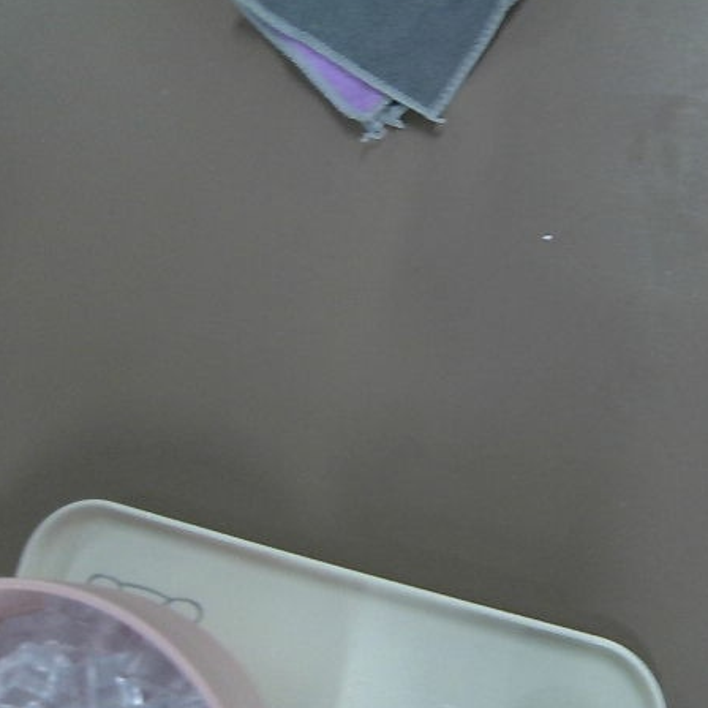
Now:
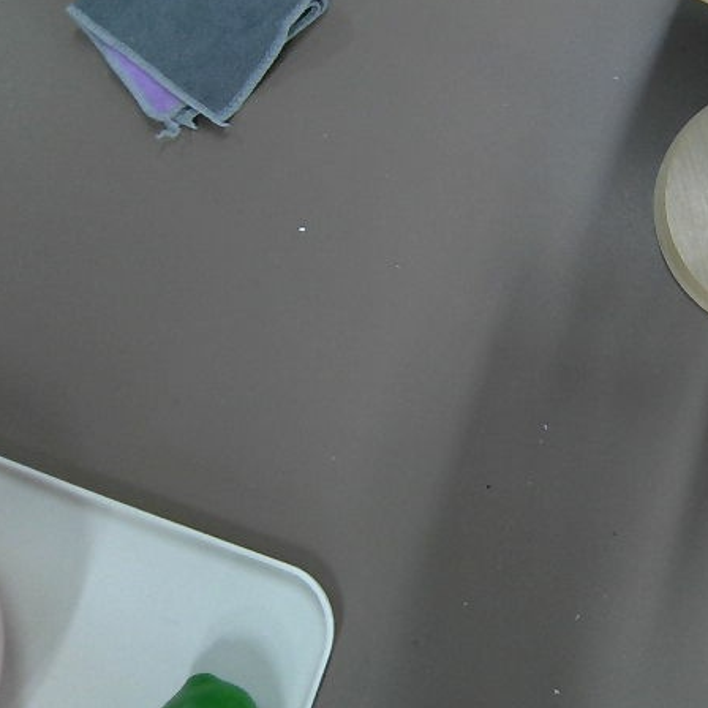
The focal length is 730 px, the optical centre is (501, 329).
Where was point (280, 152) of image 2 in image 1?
[507, 148]
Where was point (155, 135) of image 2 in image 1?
[357, 138]
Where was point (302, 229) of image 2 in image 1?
[547, 238]
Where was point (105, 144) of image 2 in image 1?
[294, 152]
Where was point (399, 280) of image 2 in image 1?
[672, 290]
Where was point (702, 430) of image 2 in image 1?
out of view
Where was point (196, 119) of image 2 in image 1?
[404, 116]
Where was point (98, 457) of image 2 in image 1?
[340, 521]
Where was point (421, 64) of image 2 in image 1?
[661, 33]
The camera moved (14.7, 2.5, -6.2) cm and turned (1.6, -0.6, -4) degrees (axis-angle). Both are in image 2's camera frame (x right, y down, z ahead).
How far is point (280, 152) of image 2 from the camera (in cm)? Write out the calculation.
In image 1: (507, 148)
Lens distortion: small
Corrected for the turn = (507, 148) rotated by (-1.6, 0.6, 4) degrees = (526, 171)
Shift in x = 526 - 280 = 246 px
Pixels from centre = 526 - 501 = 25 px
Depth = (focal length * move right - pixels from centre * move ahead) / shift = (730 * 14.7 - 25 * (-6.2)) / 246 = (10731 - (-155)) / 246 = 10886 / 246 = 44.3 cm
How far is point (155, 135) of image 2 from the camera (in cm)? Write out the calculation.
In image 1: (357, 138)
Lens distortion: small
Corrected for the turn = (357, 138) rotated by (-1.6, 0.6, 4) degrees = (379, 151)
Shift in x = 379 - 155 = 224 px
Pixels from centre = 379 - 501 = -122 px
Depth = (focal length * move right - pixels from centre * move ahead) / shift = (730 * 14.7 - (-122) * (-6.2)) / 224 = (10731 - 756.4) / 224 = 9974.6 / 224 = 44.5 cm
